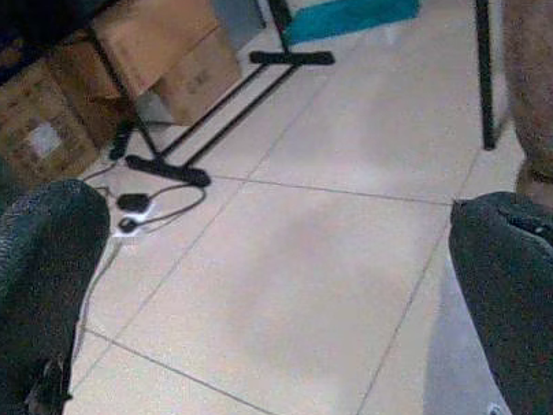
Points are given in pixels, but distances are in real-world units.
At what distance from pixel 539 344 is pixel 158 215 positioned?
1439 mm

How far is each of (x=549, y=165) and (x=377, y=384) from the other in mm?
480

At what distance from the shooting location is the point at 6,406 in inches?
2.50

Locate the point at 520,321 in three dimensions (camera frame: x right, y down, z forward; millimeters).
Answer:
(34, 16, 82)

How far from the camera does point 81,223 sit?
80mm

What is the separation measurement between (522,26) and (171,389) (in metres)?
0.84

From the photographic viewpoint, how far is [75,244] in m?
0.08

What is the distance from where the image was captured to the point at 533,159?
642mm

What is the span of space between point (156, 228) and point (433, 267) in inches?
27.67

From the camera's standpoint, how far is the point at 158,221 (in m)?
1.45

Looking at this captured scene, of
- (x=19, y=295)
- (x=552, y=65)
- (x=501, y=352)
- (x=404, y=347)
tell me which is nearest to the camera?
(x=19, y=295)

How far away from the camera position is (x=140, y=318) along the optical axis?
1212 mm

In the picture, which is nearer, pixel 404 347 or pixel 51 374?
pixel 51 374

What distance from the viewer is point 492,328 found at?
9.0cm

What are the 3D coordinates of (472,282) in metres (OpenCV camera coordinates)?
(0.032, 0.012, 0.095)

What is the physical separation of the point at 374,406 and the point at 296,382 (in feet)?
0.46

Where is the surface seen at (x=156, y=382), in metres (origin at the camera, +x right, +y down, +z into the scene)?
(-0.230, 0.336, 1.075)

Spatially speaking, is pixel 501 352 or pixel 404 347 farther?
pixel 404 347

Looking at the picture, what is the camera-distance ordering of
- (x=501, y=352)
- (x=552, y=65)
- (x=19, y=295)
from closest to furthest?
(x=19, y=295), (x=501, y=352), (x=552, y=65)

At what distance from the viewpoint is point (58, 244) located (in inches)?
2.89

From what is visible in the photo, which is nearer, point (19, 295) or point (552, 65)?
point (19, 295)

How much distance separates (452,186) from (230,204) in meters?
0.53

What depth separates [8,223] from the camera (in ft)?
0.23
